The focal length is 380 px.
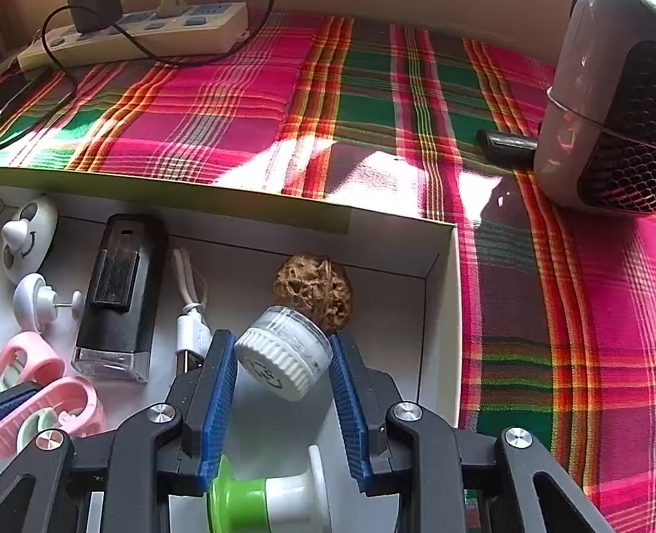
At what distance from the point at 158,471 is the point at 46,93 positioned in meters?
0.347

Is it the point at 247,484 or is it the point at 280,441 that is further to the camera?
the point at 280,441

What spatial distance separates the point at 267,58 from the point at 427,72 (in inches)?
5.04

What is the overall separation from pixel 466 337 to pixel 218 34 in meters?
0.279

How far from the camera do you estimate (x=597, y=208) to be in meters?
0.172

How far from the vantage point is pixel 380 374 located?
3.94 inches

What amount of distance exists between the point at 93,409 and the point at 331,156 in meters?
0.159

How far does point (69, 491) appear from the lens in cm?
5.4

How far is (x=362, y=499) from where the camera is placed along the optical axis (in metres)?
0.106

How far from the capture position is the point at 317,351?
4.27 inches

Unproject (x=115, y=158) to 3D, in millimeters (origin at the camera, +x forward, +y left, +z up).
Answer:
(183, 120, 62)

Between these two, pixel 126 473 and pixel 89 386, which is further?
pixel 89 386

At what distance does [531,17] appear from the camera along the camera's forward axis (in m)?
0.287

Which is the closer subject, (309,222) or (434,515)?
(434,515)

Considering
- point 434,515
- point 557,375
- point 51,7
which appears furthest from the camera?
point 51,7

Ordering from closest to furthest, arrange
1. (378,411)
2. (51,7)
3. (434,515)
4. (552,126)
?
(434,515)
(378,411)
(552,126)
(51,7)

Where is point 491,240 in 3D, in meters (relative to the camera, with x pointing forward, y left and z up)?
(0.170, -0.080, 0.011)

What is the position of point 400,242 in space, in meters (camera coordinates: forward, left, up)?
(0.136, -0.027, 0.008)

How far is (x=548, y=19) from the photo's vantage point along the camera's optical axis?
28.2 cm

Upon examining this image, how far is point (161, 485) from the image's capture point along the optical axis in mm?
61

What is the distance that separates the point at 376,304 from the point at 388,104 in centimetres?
15.1

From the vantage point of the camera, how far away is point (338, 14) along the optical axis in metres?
0.327

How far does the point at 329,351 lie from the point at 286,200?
2.09 inches
